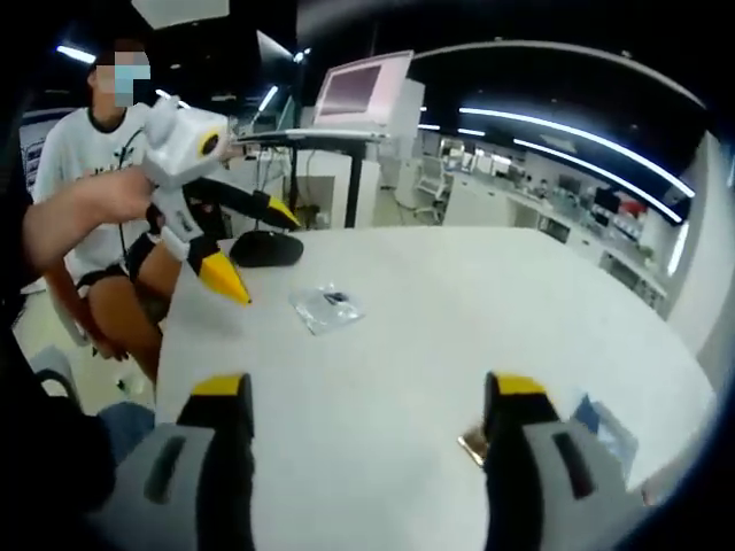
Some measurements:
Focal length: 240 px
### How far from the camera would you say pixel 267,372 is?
6.3 in

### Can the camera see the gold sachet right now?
yep

